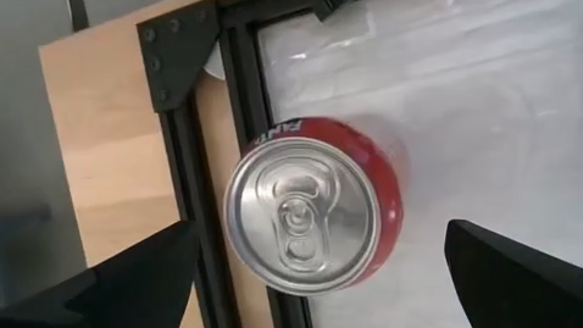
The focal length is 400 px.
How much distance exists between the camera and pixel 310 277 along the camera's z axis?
0.460 ft

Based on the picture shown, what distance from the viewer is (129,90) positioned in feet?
0.943

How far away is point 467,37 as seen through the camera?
22.3 cm

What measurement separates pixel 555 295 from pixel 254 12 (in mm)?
224

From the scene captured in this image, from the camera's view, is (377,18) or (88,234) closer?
(377,18)

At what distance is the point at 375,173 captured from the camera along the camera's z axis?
13.8 cm

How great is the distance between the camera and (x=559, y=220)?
221mm

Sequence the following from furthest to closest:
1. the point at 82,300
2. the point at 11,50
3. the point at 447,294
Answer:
the point at 11,50 → the point at 447,294 → the point at 82,300

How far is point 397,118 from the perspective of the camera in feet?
0.786

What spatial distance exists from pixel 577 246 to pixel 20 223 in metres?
1.555

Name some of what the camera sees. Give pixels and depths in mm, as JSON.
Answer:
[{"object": "black frame rail", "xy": [207, 251], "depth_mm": 276}]

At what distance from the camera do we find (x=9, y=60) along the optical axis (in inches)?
50.34

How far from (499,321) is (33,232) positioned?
1.578 m

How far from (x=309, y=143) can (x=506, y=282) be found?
0.249ft

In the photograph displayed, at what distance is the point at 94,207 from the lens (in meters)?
0.317

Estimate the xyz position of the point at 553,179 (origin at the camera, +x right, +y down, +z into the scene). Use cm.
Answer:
(14.1, 0.9, 21.9)

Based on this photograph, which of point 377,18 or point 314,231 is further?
point 377,18

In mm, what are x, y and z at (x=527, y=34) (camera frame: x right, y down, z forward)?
(124, -68, 214)
